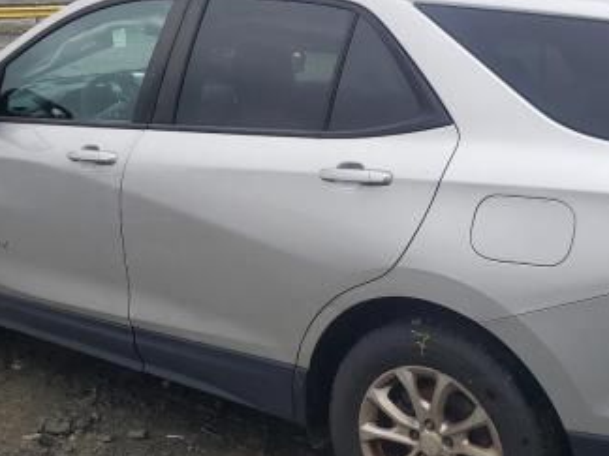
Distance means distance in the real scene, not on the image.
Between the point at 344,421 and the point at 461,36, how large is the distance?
124cm

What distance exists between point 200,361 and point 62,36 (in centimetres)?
151

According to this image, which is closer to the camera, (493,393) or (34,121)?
(493,393)

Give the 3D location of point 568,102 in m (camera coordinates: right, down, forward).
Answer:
(0.74, -0.35, 2.82)

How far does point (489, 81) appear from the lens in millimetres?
2938

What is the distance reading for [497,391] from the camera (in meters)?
2.80

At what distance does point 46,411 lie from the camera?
4.22 metres

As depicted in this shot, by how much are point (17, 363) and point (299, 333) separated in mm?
1957

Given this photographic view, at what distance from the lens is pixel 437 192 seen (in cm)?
288

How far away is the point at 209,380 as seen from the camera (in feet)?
11.7

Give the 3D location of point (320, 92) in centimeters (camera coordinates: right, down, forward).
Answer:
(5, -43, 330)

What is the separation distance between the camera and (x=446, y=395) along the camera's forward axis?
2.94 meters

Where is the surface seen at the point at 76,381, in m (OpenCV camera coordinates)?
(-0.98, 0.67, 4.49)

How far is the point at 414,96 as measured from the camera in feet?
10.0

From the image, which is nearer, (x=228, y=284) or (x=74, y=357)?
(x=228, y=284)

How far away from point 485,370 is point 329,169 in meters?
0.78

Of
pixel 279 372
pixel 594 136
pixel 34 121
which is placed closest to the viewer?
pixel 594 136

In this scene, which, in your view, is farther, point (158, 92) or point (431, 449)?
point (158, 92)

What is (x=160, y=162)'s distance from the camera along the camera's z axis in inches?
141

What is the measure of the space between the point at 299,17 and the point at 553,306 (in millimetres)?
1389

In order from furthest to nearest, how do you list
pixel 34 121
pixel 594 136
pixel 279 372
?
1. pixel 34 121
2. pixel 279 372
3. pixel 594 136

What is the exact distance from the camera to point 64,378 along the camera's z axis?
453 cm

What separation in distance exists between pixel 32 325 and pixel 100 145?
34.1 inches
